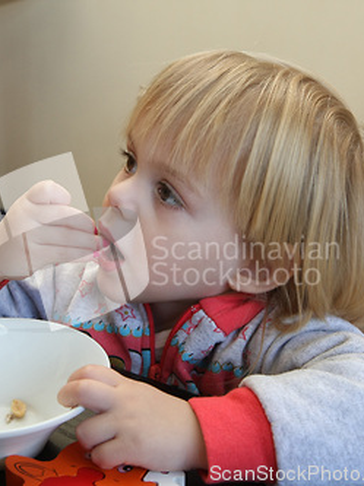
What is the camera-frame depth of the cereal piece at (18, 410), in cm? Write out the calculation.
Edges: (16, 399), (16, 420)
Actual size parallel to the image plane ≈ 2.0 cm
Size in the image = 420 - 399 = 21 px
Focal length ≈ 650 px
Distance = focal length × actual size / size in the image = 650 × 2.0 / 21 = 61.9 cm
